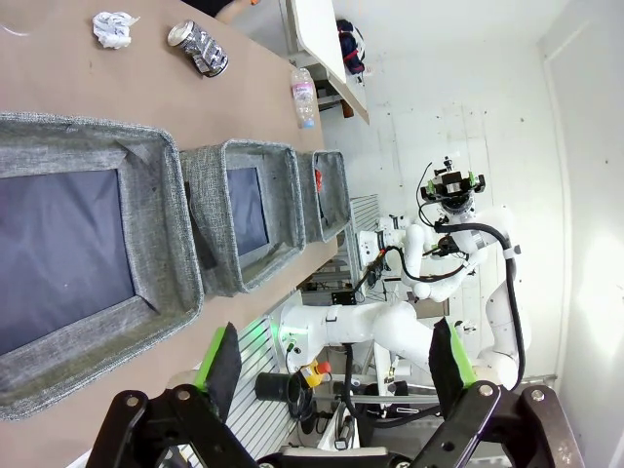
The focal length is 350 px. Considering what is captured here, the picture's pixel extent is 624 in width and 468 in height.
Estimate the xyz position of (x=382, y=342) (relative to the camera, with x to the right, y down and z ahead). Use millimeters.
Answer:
(174, 271, 890)

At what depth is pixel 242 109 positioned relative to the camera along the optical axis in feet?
2.21

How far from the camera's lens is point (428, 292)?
6.166 ft

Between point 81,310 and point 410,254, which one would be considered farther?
point 410,254

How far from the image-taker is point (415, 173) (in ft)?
11.60

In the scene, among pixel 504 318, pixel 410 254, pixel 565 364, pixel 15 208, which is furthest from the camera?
pixel 565 364

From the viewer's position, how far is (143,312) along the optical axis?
0.40 m

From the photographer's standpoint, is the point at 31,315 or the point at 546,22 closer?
the point at 31,315

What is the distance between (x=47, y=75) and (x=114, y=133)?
0.394ft

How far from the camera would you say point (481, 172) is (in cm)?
330.7

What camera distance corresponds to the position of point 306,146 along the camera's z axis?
99.5cm

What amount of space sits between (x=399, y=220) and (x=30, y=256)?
272.6cm

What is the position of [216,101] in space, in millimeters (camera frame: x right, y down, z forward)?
(-178, -247, 588)

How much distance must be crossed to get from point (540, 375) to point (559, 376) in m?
0.25

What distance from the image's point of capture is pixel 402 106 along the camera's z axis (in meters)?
3.43

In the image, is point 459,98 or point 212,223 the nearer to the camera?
point 212,223

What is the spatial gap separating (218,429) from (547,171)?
3.88 metres

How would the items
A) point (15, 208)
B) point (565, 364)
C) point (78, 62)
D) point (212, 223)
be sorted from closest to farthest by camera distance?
point (15, 208) → point (78, 62) → point (212, 223) → point (565, 364)

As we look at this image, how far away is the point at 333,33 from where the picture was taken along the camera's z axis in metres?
1.48

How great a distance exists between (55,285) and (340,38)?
2462 millimetres

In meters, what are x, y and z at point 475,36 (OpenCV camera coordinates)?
(1.530, -1.947, 2.768)

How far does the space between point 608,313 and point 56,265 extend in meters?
3.53

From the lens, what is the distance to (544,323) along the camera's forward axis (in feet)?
11.00
